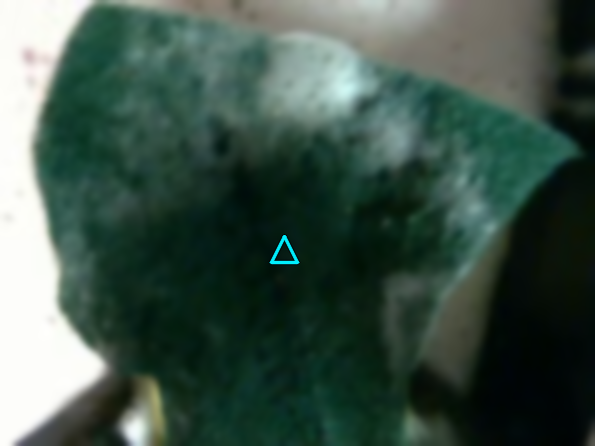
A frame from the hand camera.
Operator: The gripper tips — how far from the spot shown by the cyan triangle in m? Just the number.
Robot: 0.034
